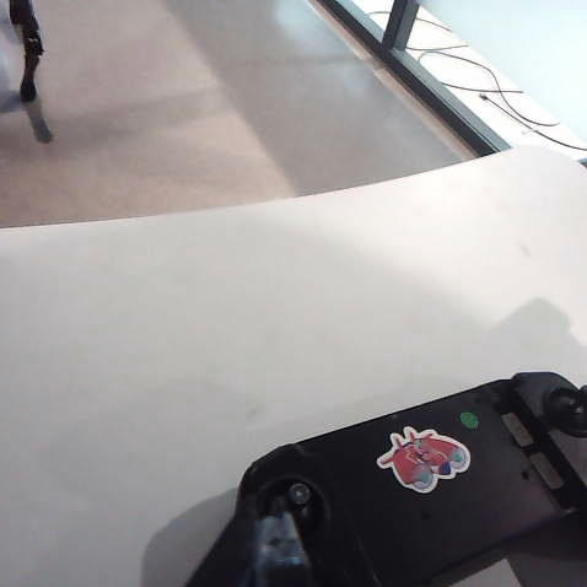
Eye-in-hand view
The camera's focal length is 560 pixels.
Looking down the gripper's axis, the fingertips are behind the joystick located at (299,495) by 4 inches.
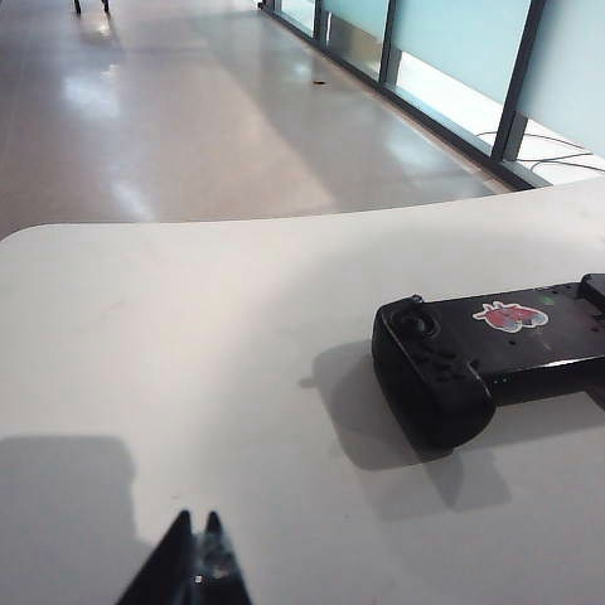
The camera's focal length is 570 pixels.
Looking down the gripper's axis, the fingertips are behind the remote control located at (506,361) by 10 inches.
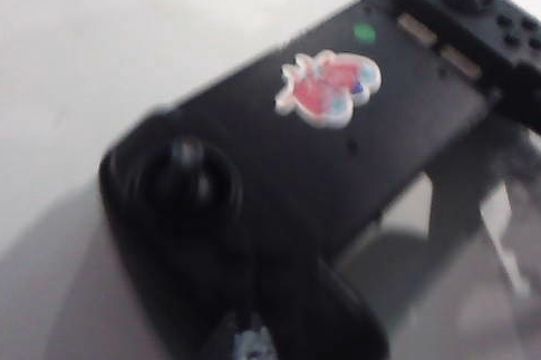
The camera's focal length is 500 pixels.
Looking down the gripper's axis, the fingertips are behind the red-white sticker located at (330,85) by 5 inches.
